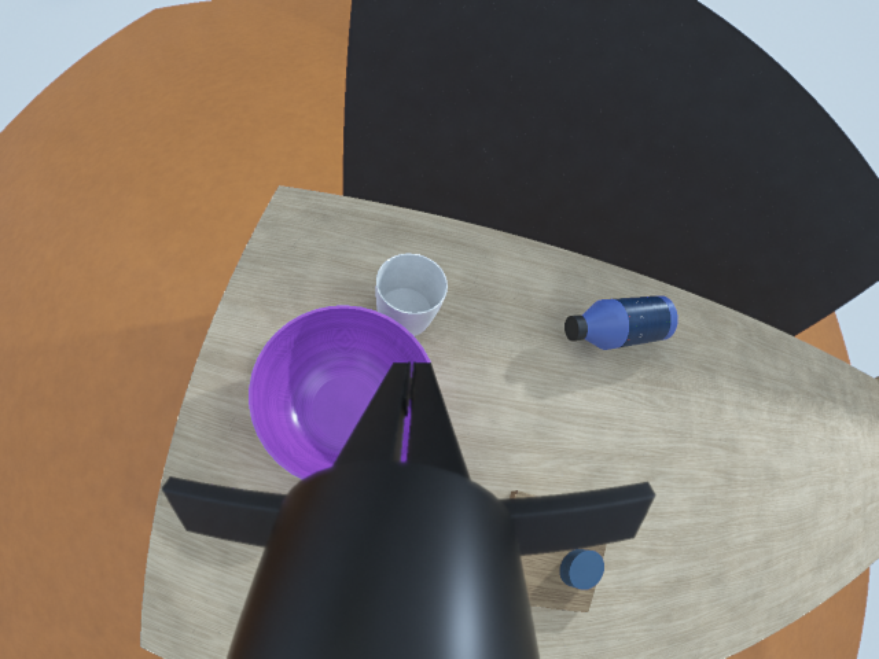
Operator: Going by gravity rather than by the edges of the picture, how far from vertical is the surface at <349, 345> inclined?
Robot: 39 deg
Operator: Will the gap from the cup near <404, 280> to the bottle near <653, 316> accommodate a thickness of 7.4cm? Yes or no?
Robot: yes
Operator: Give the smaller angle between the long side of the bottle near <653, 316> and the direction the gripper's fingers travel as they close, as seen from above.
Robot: 11 deg
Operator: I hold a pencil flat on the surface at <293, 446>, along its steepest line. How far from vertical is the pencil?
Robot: 34 deg
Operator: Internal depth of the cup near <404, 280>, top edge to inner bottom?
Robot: 5.9cm
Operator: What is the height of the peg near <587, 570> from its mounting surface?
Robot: 2.0cm
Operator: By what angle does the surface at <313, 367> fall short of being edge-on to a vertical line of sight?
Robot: 50 deg
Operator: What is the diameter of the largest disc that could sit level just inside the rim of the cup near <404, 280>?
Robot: 6.8cm
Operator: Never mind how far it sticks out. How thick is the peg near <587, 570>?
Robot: 4.2cm
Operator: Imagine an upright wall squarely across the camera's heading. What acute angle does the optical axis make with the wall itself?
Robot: 28 deg
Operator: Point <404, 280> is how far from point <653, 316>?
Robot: 30.8cm
